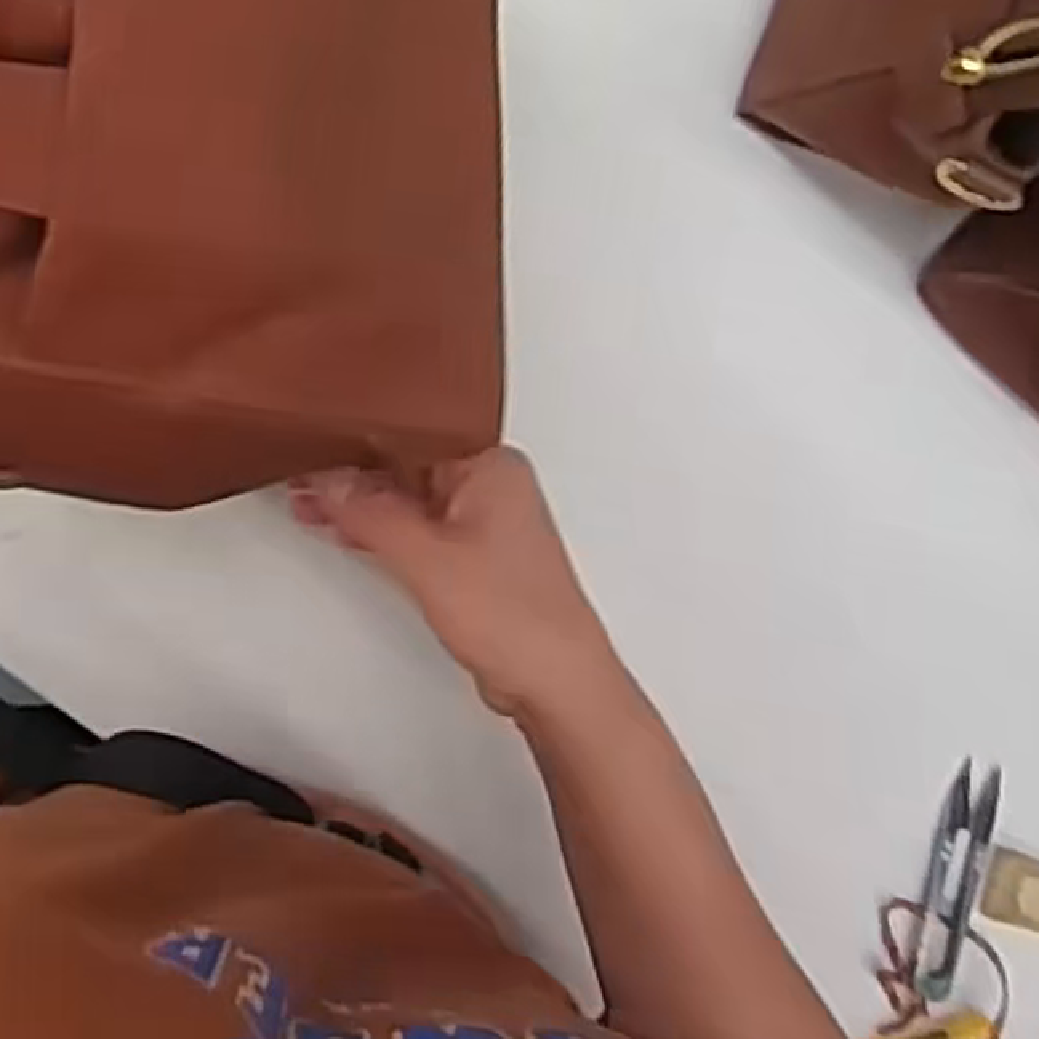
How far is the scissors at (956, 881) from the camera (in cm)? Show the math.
Edges: (979, 766), (926, 1001)
True size across the line of sight ≈ 10.7 cm
Size in pixels = √((979 − 926)² + (1001 − 766)²) = 241 px
Focal length ≈ 1280 px
Distance = focal length × true size ÷ size in pixels = 1280 × 10.7 ÷ 241 = 56.8 cm
